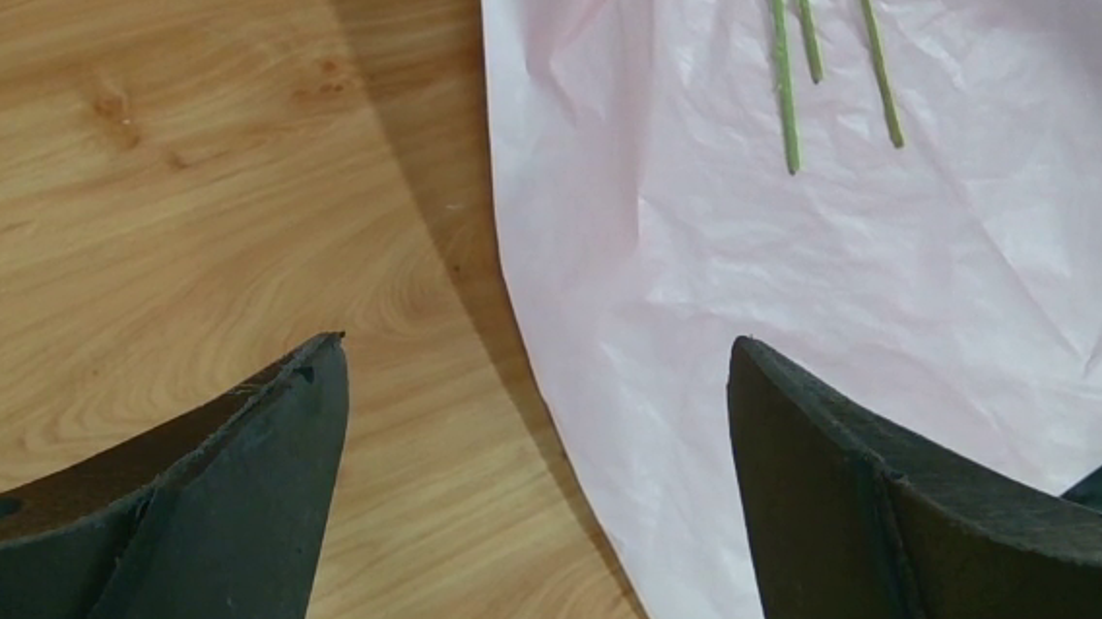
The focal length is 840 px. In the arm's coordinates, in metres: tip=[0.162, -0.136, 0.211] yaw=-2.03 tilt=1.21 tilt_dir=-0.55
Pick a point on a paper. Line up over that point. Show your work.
Paper: at (1009, 274)
Going straight down, the gripper lands at: (417, 447)
Error right in the picture ~ 0.303 m
Error up in the picture ~ 0.096 m
Picture right, in the arm's axes = (cos(yaw), sin(yaw)) = (cos(-2.03), sin(-2.03)) = (-0.443, -0.896)
Picture up, in the arm's axes = (-sin(yaw), cos(yaw)) = (0.896, -0.443)
Move = error right * picture right + error up * picture up = 0.303 * (-0.443, -0.896) + 0.096 * (0.896, -0.443) = (-0.048, -0.314) m
Target = tip + move = (0.162, -0.136) + (-0.048, -0.314) = (0.114, -0.450) m
Length of the move = sqrt((-0.048)**2 + (-0.314)**2) = 0.318 m
Lined up before the move (within 0.02 m)? 0.318 >= 0.02, so no
